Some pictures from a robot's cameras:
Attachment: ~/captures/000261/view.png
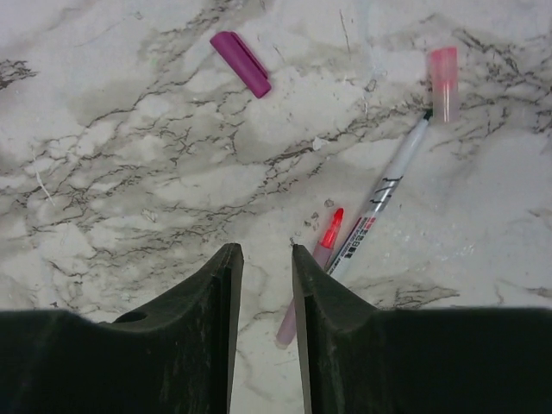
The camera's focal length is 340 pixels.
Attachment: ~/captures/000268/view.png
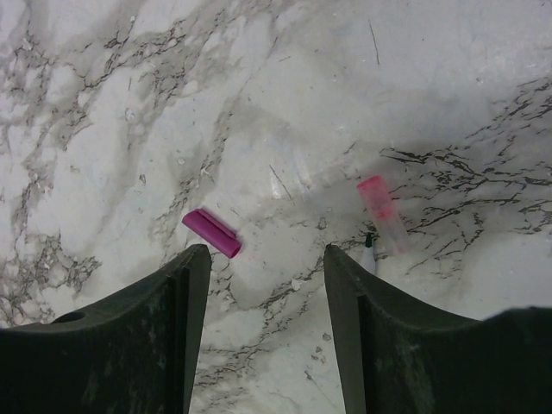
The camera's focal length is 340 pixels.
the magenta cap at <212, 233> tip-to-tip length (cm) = 4.2
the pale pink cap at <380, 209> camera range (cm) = 17.0
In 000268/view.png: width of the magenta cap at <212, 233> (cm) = 1.6
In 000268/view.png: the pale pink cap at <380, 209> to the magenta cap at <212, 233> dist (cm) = 10.5
